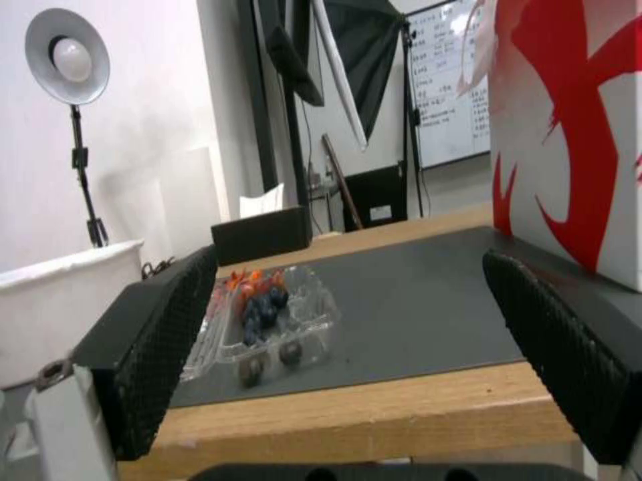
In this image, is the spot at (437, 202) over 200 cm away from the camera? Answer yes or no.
yes
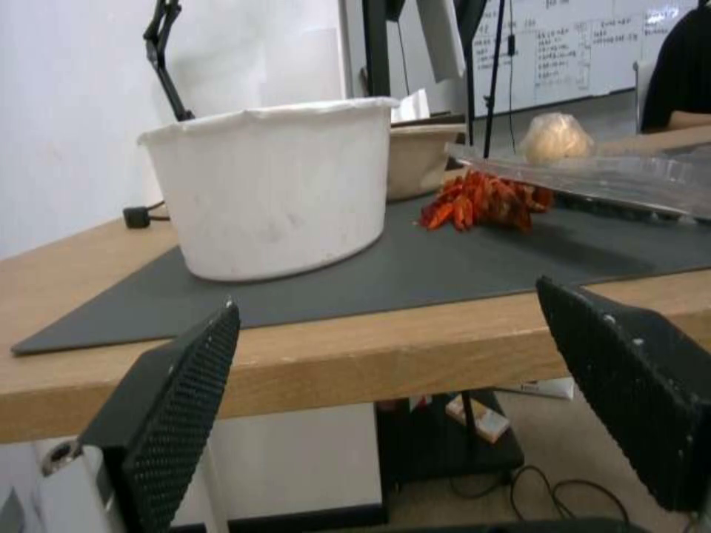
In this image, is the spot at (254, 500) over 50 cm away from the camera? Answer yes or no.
yes
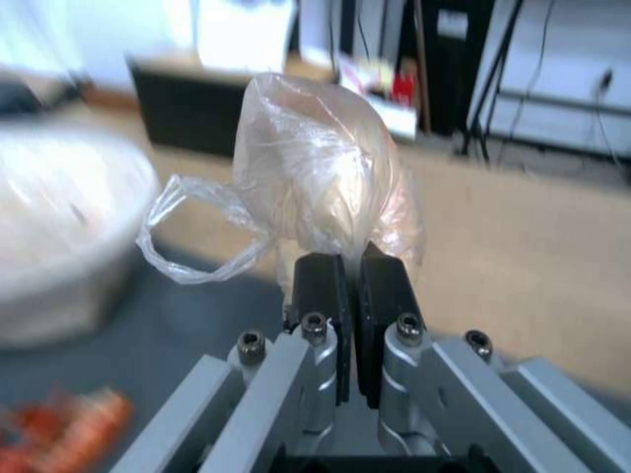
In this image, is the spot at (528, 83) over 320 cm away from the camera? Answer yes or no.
no
